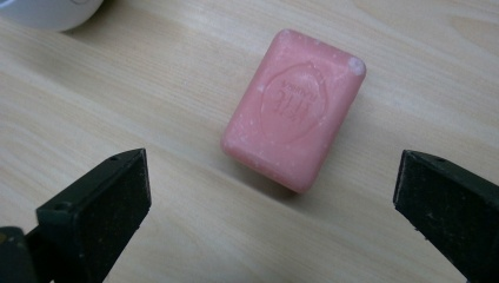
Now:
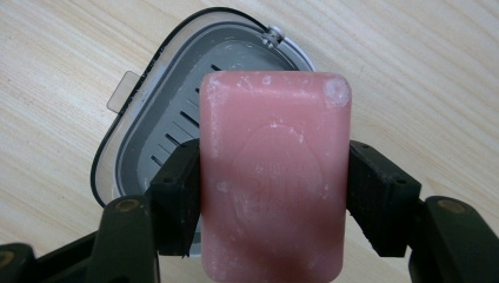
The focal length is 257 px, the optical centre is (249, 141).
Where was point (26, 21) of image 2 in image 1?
out of view
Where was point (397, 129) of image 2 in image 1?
out of view
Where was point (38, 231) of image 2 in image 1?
out of view
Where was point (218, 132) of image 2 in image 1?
moved
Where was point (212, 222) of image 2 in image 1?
moved
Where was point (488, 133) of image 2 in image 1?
out of view
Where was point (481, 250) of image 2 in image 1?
on the gripper
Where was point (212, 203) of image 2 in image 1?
moved
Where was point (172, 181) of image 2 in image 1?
on the gripper
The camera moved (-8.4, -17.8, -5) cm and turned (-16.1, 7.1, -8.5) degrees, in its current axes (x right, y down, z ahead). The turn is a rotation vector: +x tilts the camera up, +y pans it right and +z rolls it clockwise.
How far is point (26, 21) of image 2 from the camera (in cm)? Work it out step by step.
In image 1: out of view, so can't triangulate
Depth by eye ≈ 17.1 cm
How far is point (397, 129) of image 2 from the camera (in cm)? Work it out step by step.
In image 1: out of view, so can't triangulate
Depth by eye ≈ 18.3 cm
